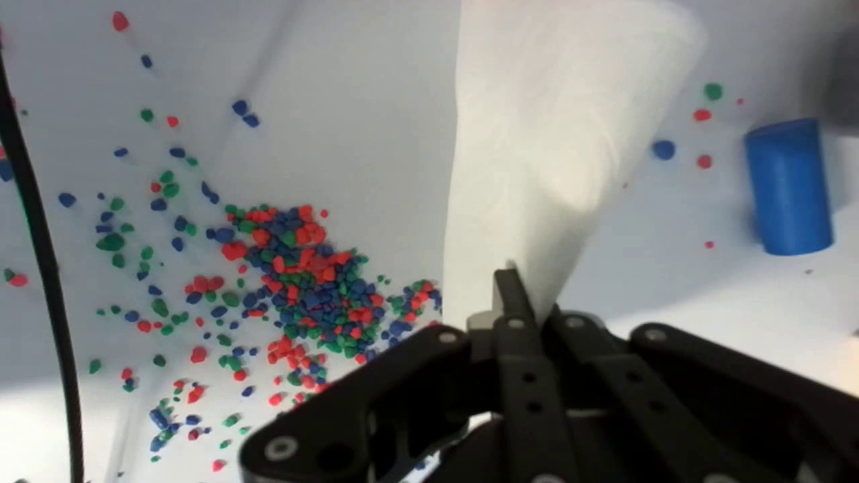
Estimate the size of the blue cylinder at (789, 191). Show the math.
True size ≈ 6.6 cm
Edge pixels: (780, 122), (798, 254)
Apparent size = √((798 − 780)² + (254 − 122)²) = 133 px
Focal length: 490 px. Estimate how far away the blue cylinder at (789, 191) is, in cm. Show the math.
Depth = focal length × true size ÷ apparent size = 490 × 6.6 ÷ 133 = 24.3 cm
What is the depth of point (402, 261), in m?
0.258
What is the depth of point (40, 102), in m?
0.230
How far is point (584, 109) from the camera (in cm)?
14.6
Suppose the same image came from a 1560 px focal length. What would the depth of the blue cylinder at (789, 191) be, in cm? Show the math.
Depth = focal length × true size ÷ apparent size = 1560 × 6.6 ÷ 133 = 77.4 cm
